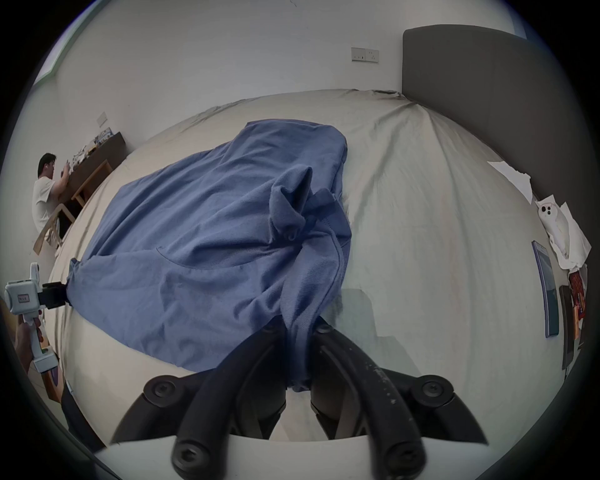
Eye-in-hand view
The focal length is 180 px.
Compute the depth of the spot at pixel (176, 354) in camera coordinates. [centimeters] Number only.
11.9

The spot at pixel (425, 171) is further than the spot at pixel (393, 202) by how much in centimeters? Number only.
3.4

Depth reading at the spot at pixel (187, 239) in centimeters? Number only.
18.4

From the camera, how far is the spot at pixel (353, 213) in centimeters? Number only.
18.7

